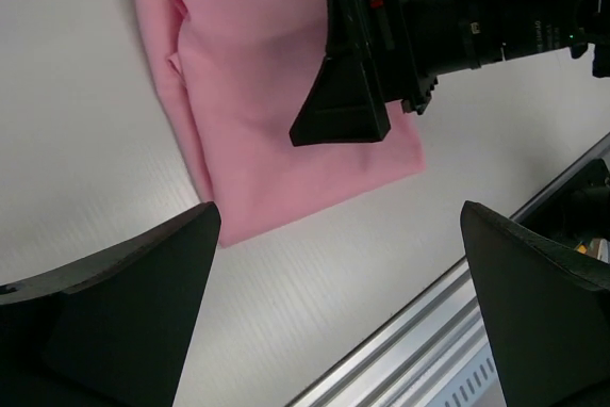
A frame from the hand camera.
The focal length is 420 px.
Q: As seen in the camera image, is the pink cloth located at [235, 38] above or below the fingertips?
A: above
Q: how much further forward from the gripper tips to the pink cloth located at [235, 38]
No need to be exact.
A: 9 inches
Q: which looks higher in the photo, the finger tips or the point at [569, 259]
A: the finger tips
